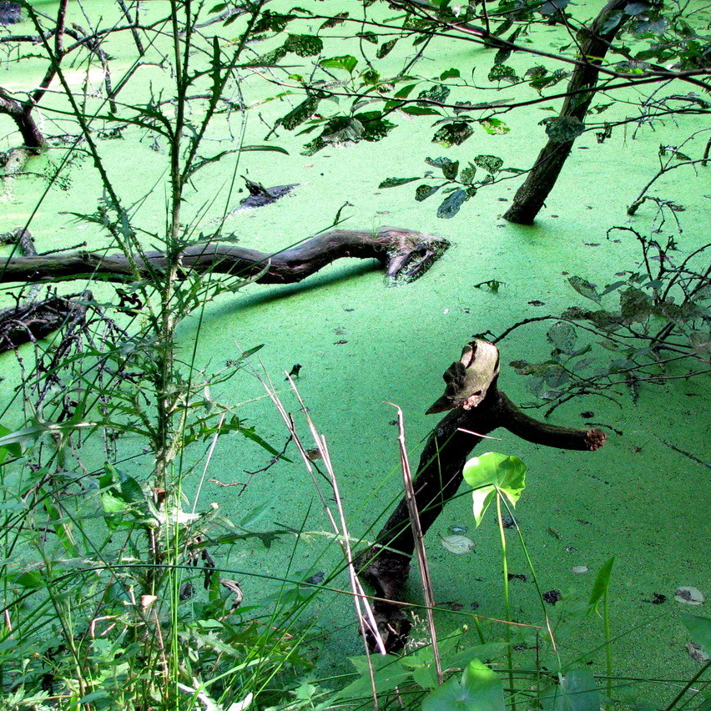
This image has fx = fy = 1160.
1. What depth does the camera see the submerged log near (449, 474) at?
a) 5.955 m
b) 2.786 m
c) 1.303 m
b) 2.786 m
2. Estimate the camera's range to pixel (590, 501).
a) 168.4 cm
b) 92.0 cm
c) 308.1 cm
c) 308.1 cm
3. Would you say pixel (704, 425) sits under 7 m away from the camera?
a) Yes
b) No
a) Yes
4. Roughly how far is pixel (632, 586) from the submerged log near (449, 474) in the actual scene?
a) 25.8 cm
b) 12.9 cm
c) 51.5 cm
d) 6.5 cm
c) 51.5 cm
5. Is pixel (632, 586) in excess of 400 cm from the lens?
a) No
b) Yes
a) No
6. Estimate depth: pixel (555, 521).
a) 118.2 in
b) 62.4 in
a) 118.2 in
